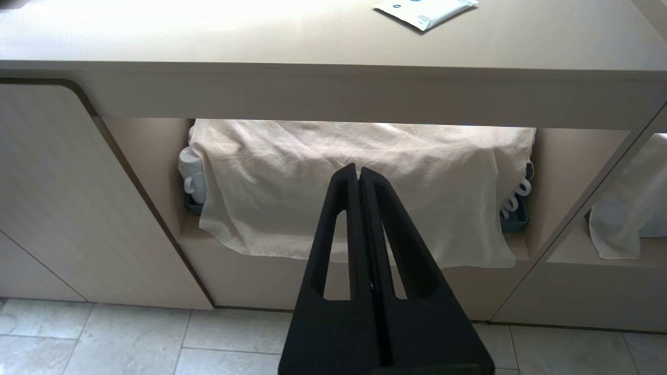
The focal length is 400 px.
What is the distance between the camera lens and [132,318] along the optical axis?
1218 mm

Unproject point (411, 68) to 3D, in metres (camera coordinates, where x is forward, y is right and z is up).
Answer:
(0.513, 0.097, 0.149)

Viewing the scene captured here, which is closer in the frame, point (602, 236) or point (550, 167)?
point (550, 167)

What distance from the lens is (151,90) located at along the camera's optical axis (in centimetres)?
56.5

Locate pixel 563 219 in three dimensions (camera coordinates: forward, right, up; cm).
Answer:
(77.1, 43.5, -6.0)

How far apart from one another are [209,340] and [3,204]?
0.635 m

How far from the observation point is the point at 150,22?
59.0 cm

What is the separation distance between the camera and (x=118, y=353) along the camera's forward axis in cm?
115.3

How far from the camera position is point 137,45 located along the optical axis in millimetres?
554

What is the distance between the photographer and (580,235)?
0.928 meters

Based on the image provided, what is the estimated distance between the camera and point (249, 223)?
0.919 metres

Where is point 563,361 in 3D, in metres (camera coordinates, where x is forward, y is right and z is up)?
(1.137, 0.650, -0.494)

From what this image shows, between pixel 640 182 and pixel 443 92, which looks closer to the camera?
pixel 443 92

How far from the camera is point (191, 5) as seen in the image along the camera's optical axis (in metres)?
0.623

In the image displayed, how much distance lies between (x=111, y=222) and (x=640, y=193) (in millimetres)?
1098

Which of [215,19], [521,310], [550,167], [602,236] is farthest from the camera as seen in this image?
[521,310]

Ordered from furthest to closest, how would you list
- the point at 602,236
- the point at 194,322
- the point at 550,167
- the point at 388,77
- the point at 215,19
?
the point at 194,322, the point at 602,236, the point at 550,167, the point at 215,19, the point at 388,77

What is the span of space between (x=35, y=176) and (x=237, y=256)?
430 millimetres

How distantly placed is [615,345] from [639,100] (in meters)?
0.940

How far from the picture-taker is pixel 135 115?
1.995ft

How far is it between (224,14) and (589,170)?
0.640m

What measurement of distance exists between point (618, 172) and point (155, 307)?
3.946 ft
